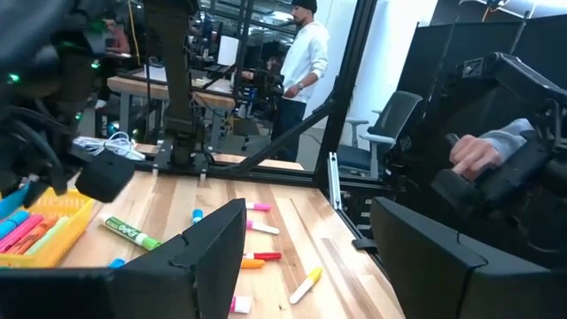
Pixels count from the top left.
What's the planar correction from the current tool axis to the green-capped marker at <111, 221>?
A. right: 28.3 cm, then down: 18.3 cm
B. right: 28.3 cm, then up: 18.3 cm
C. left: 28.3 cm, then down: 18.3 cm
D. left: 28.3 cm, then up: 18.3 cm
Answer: C.
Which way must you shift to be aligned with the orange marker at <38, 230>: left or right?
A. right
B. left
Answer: B.
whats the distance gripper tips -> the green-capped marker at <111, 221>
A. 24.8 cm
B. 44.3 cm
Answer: B.
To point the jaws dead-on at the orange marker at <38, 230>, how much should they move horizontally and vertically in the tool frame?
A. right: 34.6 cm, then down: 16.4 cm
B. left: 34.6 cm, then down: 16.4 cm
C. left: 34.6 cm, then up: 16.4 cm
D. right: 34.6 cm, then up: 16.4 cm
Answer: B.
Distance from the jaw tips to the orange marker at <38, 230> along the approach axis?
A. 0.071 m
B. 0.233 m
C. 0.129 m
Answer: B.
